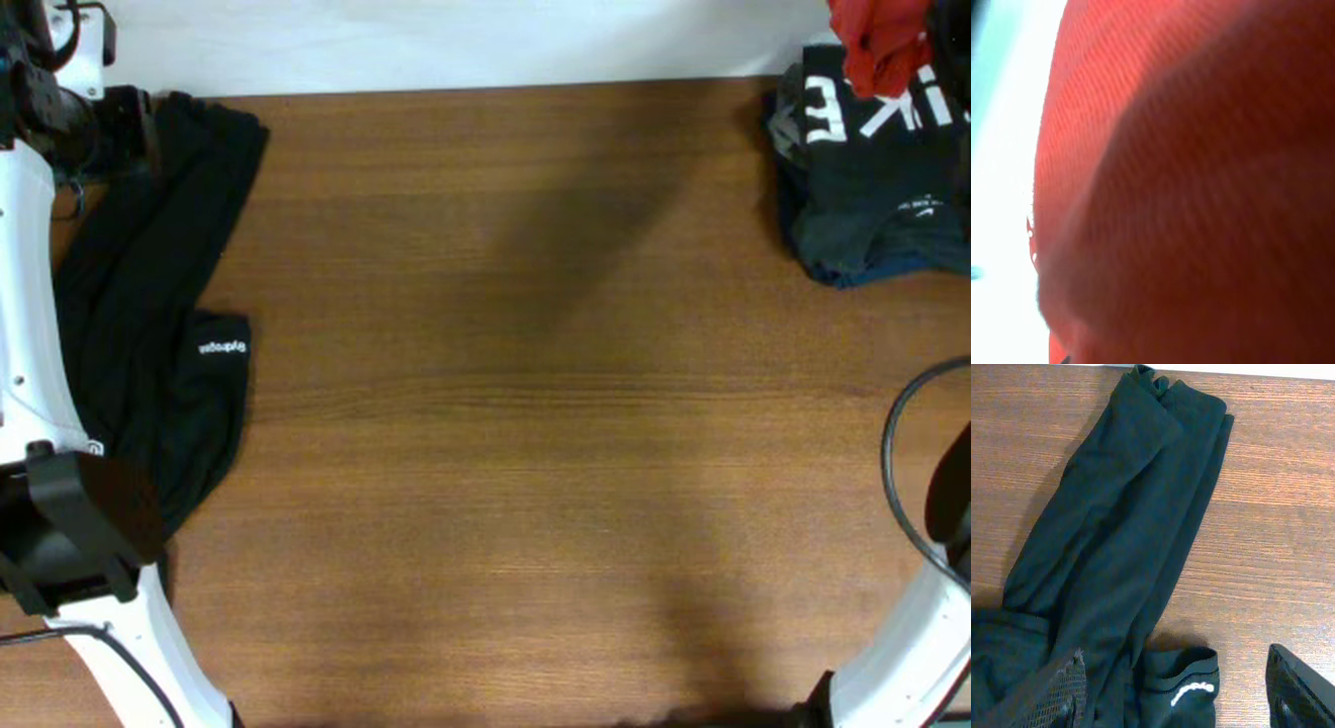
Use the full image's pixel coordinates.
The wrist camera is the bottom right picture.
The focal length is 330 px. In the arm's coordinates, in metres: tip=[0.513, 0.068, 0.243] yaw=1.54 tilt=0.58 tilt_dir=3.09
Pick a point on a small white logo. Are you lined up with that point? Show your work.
Small white logo: pixel (1196, 687)
Going straight down, the gripper lands at: (1174, 609)
Error right in the image: about 0.021 m
Error up in the image: about -0.073 m
Image right, in the arm's axes = (cos(yaw), sin(yaw)) = (cos(1.54), sin(1.54)) = (0.031, 1.000)
Image up, in the arm's axes = (-sin(yaw), cos(yaw)) = (-1.000, 0.031)
Move = error right * image right + error up * image up = 0.021 * (0.031, 1.000) + (-0.073) * (-1.000, 0.031) = (0.074, 0.019) m
New position = tip + move = (0.513, 0.068) + (0.074, 0.019) = (0.587, 0.087) m
Distance to move = sqrt(0.074^2 + 0.019^2) = 0.076 m
Lined up (within 0.02 m)? 0.076 >= 0.02, so no
